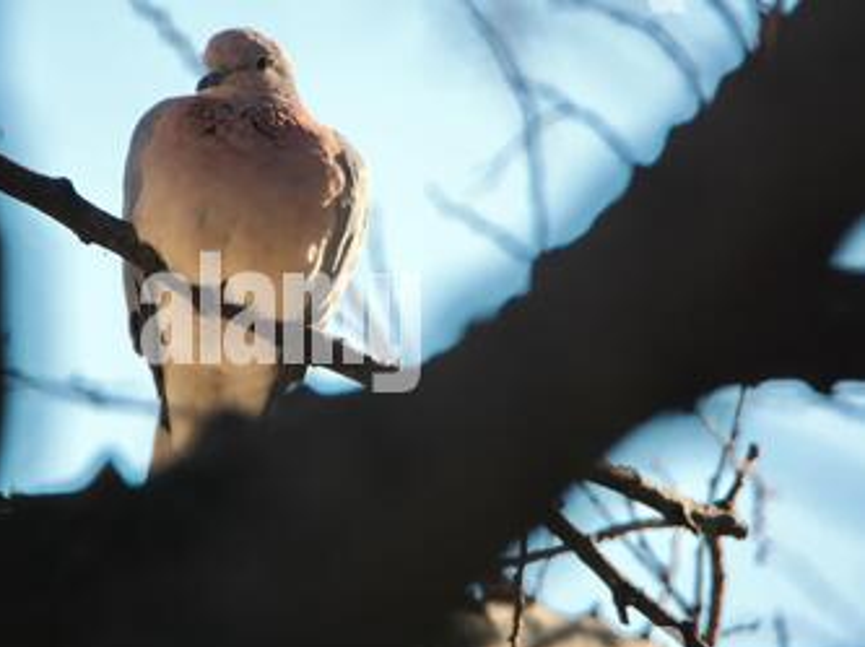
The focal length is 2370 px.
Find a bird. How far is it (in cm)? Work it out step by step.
Position in the image: (237, 216)
Edges: (180, 456), (263, 35)
Size in the image = sqrt((263 - 180)^2 + (456 - 35)^2) = 429 px
True size ≈ 19.0 cm
Depth = focal length * true size / size in the image = 2370 * 19.0 / 429 = 105.0 cm
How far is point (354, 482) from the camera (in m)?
0.55
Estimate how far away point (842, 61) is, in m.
0.56
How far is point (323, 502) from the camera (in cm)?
55.4
